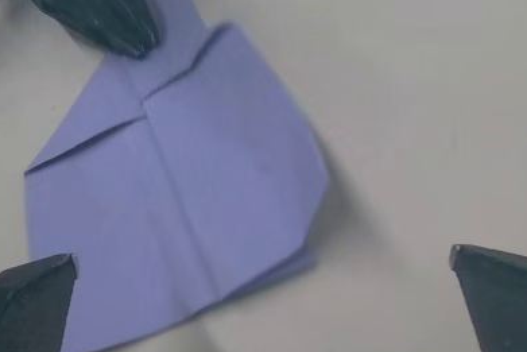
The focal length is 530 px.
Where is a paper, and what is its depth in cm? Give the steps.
Pixel: (178, 178)
Edges: (28, 205), (288, 94)
Apparent span = √((288 - 28)² + (205 - 94)²) = 283 px
Physical span ≈ 9.1 cm
Distance = focal length · physical span / apparent span = 530 · 9.1 / 283 = 17.0 cm
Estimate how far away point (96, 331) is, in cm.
14.5
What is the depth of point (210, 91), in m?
0.168
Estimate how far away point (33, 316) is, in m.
0.078
